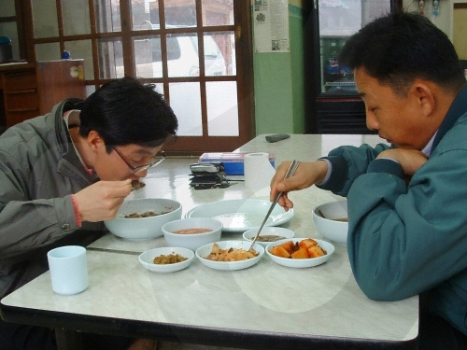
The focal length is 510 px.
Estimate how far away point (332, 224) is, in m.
1.178
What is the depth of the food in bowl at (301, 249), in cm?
106.6
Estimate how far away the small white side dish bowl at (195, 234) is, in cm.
117.6
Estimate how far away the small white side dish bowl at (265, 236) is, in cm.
121.0
